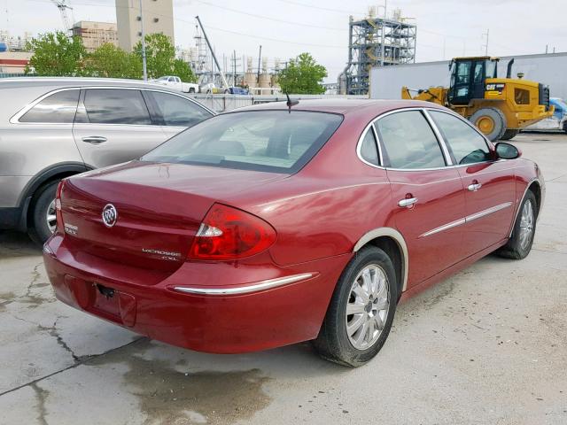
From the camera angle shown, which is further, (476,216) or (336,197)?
(476,216)

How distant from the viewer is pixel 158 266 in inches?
103

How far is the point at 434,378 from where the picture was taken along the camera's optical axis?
3062mm

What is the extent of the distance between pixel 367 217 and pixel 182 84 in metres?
54.4

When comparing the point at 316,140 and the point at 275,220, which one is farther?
the point at 316,140

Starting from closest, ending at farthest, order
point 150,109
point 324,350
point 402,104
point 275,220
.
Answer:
point 275,220
point 324,350
point 402,104
point 150,109

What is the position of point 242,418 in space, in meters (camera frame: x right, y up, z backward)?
(-0.20, -1.00, -2.70)

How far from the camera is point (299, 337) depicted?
277cm

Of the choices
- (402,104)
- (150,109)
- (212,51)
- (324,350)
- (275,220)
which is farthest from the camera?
(212,51)

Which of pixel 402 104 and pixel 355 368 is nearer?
pixel 355 368

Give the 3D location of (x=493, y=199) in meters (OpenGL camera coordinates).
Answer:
(1.64, 0.10, -4.36)

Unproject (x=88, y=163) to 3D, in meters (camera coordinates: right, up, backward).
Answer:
(-1.95, 0.49, -5.57)

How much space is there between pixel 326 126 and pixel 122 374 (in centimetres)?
184

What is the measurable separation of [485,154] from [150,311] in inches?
122

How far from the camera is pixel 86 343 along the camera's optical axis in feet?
11.5

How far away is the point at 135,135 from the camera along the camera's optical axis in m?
5.99

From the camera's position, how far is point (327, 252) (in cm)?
277

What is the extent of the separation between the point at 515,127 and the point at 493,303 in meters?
16.6

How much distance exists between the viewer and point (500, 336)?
11.8 ft

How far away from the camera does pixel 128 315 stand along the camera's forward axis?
8.76ft

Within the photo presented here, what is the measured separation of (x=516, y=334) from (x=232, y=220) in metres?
2.22

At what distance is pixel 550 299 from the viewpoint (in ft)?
13.9

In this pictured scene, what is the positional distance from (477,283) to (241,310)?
2782 mm
